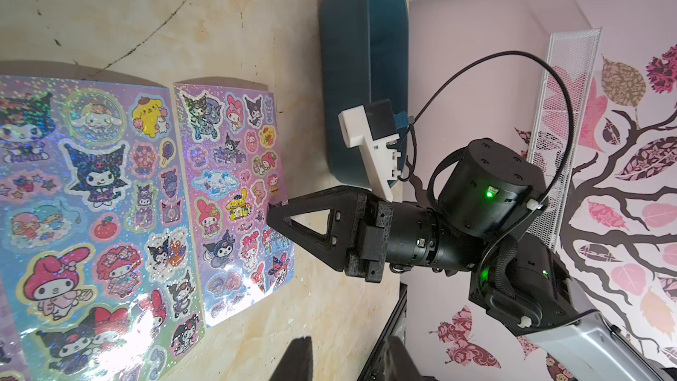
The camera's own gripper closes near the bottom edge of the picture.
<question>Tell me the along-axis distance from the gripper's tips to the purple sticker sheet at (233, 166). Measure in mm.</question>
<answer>147</answer>
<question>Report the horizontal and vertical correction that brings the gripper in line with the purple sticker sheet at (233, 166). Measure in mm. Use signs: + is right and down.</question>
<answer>[-86, -4]</answer>
